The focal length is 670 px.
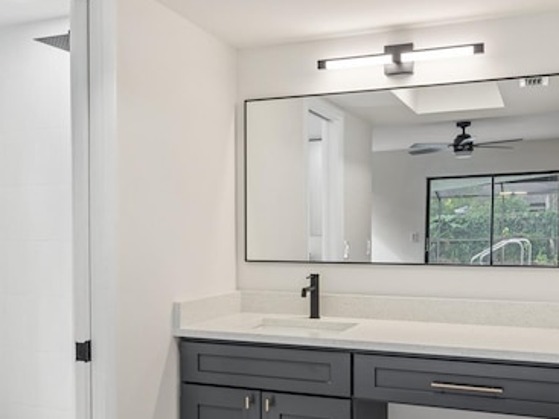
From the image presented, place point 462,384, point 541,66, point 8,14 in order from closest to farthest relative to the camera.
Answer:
1. point 462,384
2. point 541,66
3. point 8,14

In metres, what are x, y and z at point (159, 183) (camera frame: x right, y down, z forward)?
(-0.47, -0.10, 2.65)

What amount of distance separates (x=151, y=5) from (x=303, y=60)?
901mm

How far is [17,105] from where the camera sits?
361 centimetres

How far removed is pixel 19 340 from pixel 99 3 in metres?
2.02

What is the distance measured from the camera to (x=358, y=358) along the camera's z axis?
2.50 meters

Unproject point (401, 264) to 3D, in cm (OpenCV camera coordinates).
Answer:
(56, 25, 307)

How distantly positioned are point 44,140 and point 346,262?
170cm

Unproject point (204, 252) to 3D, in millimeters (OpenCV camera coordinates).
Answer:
(-337, 193, 3025)

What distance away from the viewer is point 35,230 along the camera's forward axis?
352cm

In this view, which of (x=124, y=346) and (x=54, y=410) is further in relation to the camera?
(x=54, y=410)

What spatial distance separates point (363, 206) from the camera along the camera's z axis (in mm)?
3156

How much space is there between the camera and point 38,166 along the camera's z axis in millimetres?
3530

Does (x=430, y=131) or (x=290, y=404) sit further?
(x=430, y=131)

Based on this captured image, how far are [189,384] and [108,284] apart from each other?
67 cm

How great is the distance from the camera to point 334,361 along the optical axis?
253 centimetres

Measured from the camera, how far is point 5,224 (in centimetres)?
361

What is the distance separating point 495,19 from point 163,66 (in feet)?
4.74

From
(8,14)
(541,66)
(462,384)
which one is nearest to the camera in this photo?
(462,384)

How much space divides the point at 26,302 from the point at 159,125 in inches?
58.7

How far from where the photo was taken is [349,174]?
319cm

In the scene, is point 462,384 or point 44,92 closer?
point 462,384

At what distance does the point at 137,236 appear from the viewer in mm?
2494
